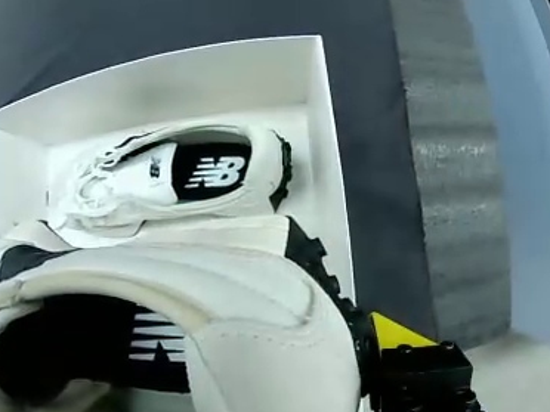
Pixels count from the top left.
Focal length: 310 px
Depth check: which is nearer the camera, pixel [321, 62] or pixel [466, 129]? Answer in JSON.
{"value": "pixel [321, 62]"}
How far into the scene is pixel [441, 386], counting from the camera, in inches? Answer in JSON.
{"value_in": 2.6}
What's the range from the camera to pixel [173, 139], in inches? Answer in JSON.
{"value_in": 11.0}
